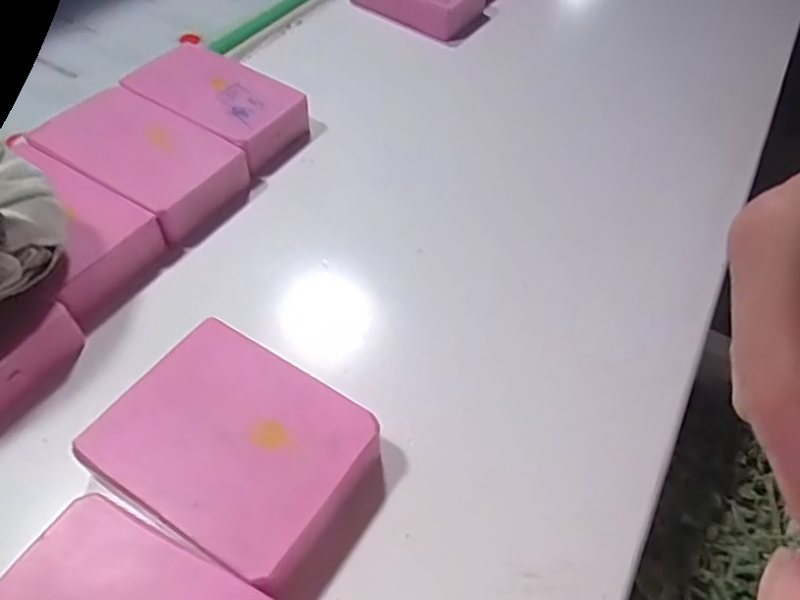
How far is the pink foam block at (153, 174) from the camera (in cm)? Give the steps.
Opposite edges: (28, 134), (249, 181)
Physical size ≈ 9.0 cm
Size in pixels = √((249 - 28)² + (181 - 134)²) = 226 px
Focal length ≈ 610 px
Depth = focal length · physical size / size in pixels = 610 · 9.0 / 226 = 24.3 cm
